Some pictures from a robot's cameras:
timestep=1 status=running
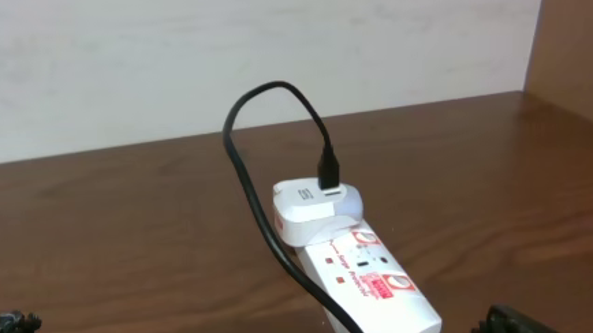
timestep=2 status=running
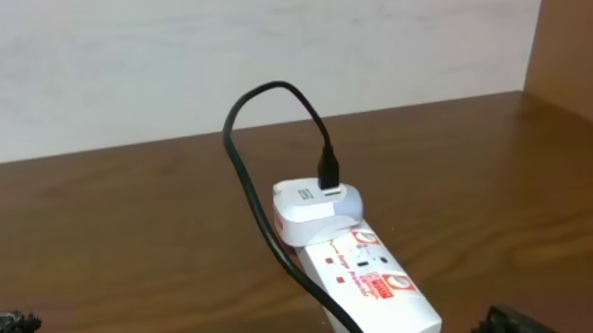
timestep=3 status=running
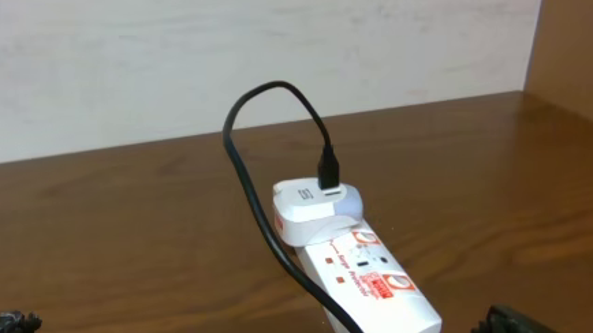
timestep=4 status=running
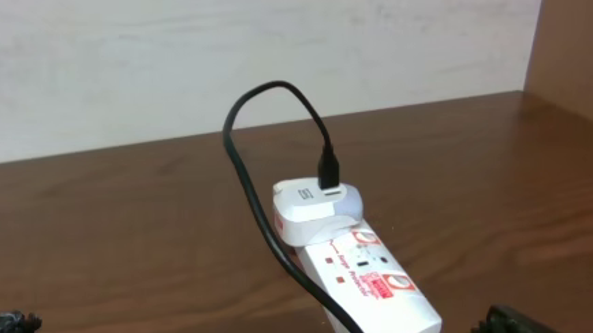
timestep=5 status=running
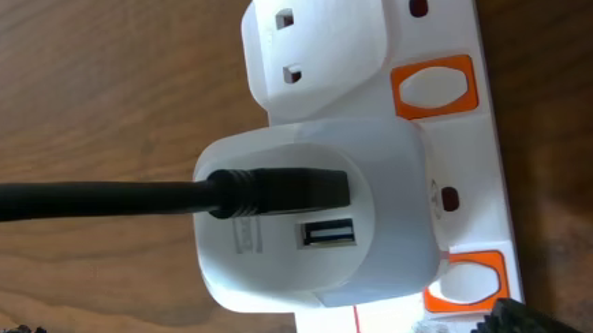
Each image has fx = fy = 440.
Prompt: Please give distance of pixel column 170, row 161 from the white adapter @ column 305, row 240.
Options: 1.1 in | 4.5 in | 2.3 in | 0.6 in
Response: 4.5 in

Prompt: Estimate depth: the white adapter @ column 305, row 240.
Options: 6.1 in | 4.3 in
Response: 4.3 in

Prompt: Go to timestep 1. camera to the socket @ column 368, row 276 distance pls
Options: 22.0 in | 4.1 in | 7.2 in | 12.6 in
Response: 12.6 in

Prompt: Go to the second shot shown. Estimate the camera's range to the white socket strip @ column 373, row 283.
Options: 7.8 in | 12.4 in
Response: 12.4 in

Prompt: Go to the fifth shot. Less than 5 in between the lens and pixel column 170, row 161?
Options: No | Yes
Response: No

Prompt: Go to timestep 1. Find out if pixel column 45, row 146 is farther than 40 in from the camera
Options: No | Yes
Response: No

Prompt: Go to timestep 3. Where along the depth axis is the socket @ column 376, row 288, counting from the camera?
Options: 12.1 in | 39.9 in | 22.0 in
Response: 12.1 in

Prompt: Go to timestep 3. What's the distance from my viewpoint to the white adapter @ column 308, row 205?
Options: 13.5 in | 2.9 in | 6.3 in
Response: 13.5 in

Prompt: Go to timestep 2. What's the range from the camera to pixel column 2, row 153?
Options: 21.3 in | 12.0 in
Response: 21.3 in

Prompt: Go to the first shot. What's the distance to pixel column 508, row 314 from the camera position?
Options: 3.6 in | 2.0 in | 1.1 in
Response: 3.6 in

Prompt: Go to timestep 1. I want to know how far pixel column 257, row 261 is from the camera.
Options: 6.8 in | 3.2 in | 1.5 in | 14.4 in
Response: 14.4 in

